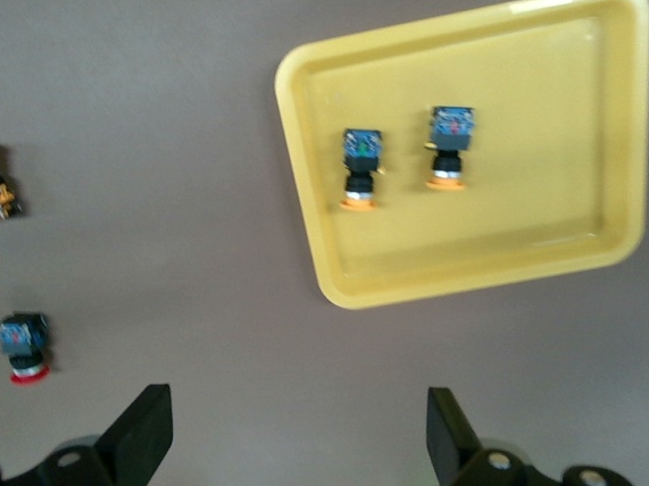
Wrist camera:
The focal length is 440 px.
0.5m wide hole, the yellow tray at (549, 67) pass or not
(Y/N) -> Y
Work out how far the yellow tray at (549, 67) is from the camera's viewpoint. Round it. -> 42cm
